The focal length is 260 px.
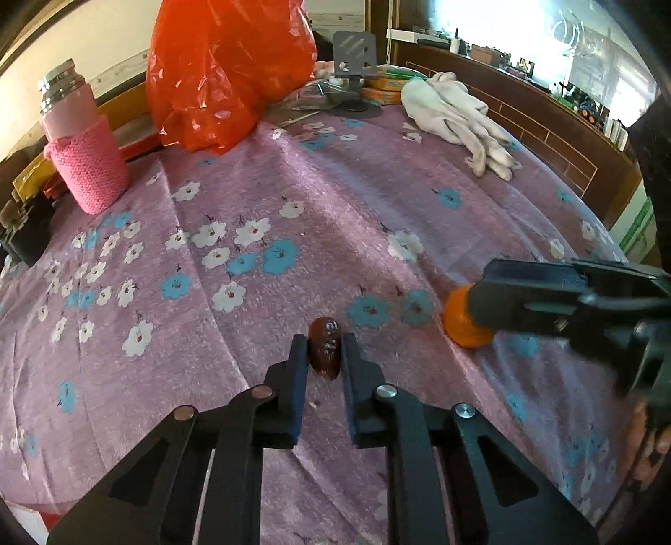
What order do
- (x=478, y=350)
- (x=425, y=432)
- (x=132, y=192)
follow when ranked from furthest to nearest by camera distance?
(x=132, y=192) > (x=478, y=350) > (x=425, y=432)

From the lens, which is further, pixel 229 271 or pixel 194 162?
pixel 194 162

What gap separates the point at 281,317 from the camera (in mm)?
139

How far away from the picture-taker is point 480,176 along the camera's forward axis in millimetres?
214

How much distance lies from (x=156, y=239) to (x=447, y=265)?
216mm

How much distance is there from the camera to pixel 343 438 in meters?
0.10

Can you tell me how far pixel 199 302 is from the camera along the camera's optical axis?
0.473 feet

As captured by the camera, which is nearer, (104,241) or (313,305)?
(313,305)

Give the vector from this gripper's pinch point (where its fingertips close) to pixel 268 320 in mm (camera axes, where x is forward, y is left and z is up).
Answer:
(8, 29, 10)

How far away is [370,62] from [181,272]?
34.0 centimetres

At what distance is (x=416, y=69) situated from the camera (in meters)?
0.87

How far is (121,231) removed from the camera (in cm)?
18.3

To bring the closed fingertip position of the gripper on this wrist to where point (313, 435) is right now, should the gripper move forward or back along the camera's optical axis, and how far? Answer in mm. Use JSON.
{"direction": "back", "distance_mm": 27}

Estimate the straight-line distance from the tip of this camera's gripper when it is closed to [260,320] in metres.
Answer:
0.04

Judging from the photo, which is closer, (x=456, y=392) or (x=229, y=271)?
(x=456, y=392)

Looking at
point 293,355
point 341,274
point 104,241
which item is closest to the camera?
point 293,355

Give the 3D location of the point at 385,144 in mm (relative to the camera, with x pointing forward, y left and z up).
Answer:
(237, -64, 134)

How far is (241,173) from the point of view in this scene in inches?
8.46

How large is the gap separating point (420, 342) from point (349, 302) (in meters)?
0.04

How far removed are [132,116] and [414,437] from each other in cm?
39.7

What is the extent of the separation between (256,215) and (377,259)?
94 mm

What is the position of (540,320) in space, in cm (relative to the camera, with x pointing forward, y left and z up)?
(6.3, -7.2, -1.5)

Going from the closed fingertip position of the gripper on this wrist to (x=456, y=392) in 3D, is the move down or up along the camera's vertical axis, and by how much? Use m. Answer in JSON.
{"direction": "down", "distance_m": 0.026}

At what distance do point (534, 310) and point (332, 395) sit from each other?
0.312ft

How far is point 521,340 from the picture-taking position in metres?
0.12

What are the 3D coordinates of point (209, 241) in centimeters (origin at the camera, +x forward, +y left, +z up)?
(17.2, 8.1, 2.4)

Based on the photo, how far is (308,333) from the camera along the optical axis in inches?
5.28
